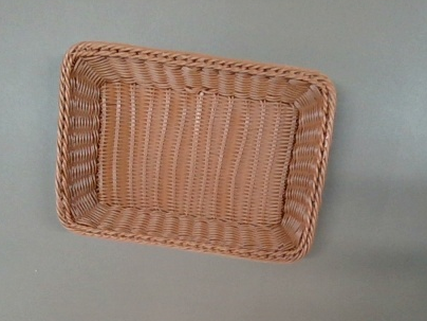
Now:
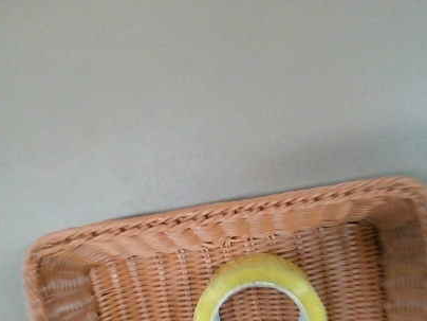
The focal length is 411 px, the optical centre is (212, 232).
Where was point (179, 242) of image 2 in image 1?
[170, 78]
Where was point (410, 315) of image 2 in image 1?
[302, 170]
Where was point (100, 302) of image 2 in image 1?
[103, 110]
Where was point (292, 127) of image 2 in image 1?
[266, 26]
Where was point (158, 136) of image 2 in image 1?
[175, 3]
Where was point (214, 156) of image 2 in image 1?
[209, 29]
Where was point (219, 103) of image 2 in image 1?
out of view
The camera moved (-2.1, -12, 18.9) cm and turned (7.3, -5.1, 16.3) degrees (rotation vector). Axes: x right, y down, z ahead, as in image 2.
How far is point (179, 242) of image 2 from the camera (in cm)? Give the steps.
Same point in image 1: (170, 78)
Lens distortion: small
Without the rotation = (170, 78) rotated by (-7.3, 5.1, -16.3) degrees = (175, 148)
Shift in y = 148 − 242 = -94 px
Pixels from centre = 148 − 232 = -84 px
Depth = (focal length × move down − pixels from centre × move ahead) ÷ shift = (411 × (-12) − (-84) × 18.9) ÷ (-94) = (-4932 − (-1587.6)) ÷ (-94) = -3344.4 ÷ (-94) = 35.6 cm
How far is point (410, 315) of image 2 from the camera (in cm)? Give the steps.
Same point in image 1: (302, 170)
Lens distortion: small
Without the rotation = (302, 170) rotated by (-7.3, 5.1, -16.3) degrees = (325, 193)
Shift in y = 193 − 315 = -122 px
Pixels from centre = 193 − 232 = -39 px
Depth = (focal length × move down − pixels from centre × move ahead) ÷ shift = (411 × (-12) − (-39) × 18.9) ÷ (-122) = (-4932 − (-737.1)) ÷ (-122) = -4194.9 ÷ (-122) = 34.4 cm
